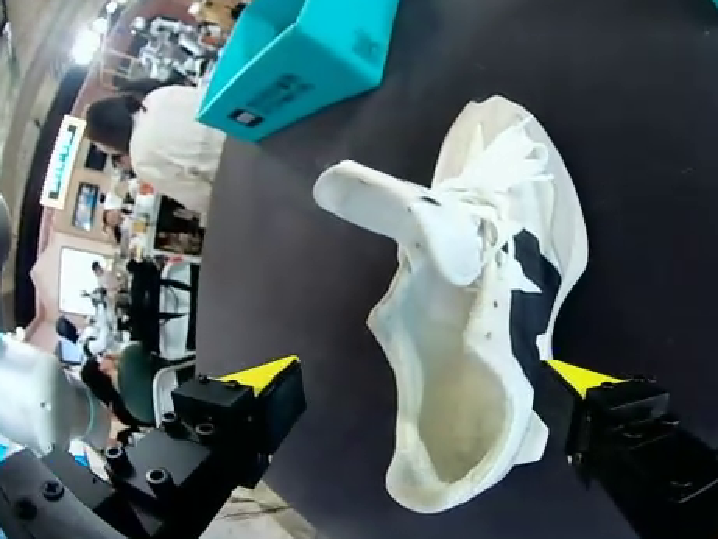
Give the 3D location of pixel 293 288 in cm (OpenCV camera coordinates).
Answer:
(-9.1, 2.7, 44.8)

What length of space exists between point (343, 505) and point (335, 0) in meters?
0.628

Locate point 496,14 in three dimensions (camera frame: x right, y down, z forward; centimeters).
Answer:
(13.6, -27.9, 25.5)

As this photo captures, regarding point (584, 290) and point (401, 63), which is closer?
point (584, 290)

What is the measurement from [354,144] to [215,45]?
422.7 cm

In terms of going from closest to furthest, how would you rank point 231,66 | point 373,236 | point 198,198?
point 373,236
point 231,66
point 198,198

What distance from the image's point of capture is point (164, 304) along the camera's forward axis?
1145 millimetres

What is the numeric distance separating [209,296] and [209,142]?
0.586 m

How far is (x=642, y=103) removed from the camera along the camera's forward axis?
0.156 meters

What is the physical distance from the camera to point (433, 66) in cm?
31.0

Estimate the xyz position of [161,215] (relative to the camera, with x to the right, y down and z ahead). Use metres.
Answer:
(-1.601, -0.381, 2.255)

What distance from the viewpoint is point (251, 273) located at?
1.807 feet

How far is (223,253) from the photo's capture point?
665 millimetres

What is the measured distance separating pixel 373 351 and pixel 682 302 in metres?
0.284

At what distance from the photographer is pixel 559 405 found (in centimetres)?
8.2

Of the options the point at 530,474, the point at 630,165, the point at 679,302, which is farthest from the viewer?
the point at 530,474

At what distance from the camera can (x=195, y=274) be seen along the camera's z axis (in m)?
1.292

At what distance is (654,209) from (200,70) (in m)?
4.520

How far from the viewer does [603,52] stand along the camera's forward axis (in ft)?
0.575

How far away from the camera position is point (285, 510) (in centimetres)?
86.3

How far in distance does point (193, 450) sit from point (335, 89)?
1.417ft

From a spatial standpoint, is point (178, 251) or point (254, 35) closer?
point (254, 35)

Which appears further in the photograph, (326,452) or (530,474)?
(326,452)
